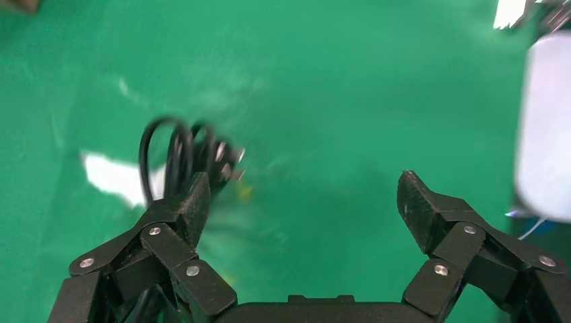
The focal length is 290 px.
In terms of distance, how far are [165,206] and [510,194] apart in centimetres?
25.8

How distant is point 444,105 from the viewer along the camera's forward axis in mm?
245

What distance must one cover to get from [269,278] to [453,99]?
0.213m

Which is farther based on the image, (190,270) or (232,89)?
(232,89)

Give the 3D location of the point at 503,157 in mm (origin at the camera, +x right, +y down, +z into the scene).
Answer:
(179, -7, 239)

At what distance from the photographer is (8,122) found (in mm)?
253

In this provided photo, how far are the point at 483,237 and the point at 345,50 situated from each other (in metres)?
0.197

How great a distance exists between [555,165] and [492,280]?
0.675 feet

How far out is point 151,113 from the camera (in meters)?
0.250

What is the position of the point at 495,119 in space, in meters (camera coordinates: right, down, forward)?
(0.175, -0.038, 0.242)

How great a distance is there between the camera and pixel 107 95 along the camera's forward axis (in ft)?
0.831

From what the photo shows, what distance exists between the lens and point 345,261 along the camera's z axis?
23.3 cm

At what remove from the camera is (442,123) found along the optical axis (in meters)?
0.243

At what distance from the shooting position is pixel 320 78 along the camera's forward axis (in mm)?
250

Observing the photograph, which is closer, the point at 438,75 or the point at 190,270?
the point at 190,270

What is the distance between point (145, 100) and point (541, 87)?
33.6 cm

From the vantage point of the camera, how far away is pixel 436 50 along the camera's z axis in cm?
25.0

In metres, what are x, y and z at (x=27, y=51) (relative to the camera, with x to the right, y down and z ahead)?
(-0.231, -0.102, 0.260)

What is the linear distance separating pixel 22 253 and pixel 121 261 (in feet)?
0.721

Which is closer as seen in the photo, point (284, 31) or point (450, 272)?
point (450, 272)

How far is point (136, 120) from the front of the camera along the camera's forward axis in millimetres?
250
